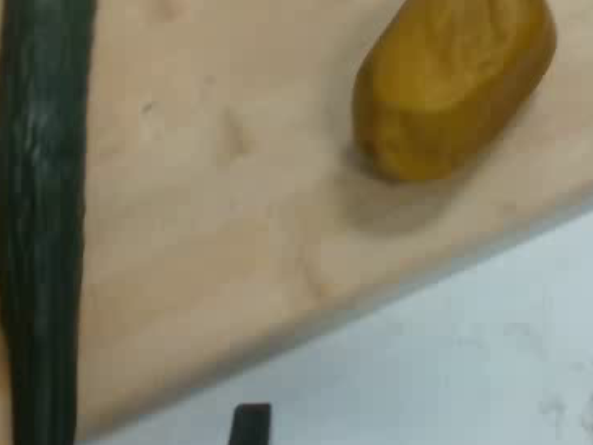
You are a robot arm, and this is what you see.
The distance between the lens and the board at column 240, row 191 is 38.8 centimeters.
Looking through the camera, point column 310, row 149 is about 39.3 centimeters away.
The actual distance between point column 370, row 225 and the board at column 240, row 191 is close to 5.3 centimeters.
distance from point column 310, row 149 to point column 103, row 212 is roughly 8.5 centimeters
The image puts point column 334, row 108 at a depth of 39.9 centimeters.
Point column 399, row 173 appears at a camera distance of 35.8 centimeters.
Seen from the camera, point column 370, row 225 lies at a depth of 37.9 centimeters.
